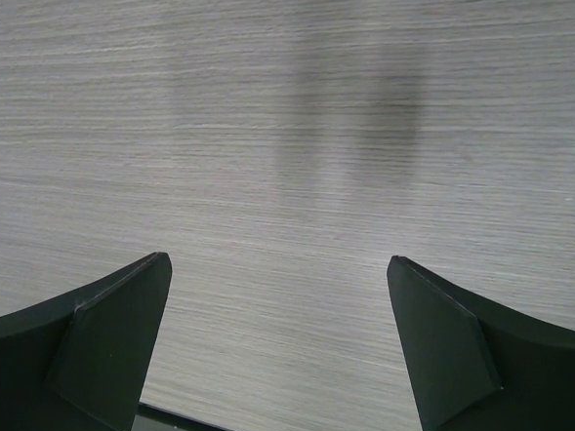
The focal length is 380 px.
Input: Please tell me the depth of the surface at [34, 41] as seen from the camera. I need it in centimeters. Return JSON.
Output: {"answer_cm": 27.6}
Input: Please tell me the depth of the surface at [158, 36] as seen from the camera. I need it in centimeters. Return JSON.
Output: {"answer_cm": 24.5}
Input: Please tell me the depth of the surface at [437, 339] as seen from the camera. I need it in centimeters. Return JSON.
Output: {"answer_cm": 10.2}
Input: Please tell me the depth of the surface at [147, 360] as seen from the camera. I need it in centimeters. Return JSON.
Output: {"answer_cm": 12.7}
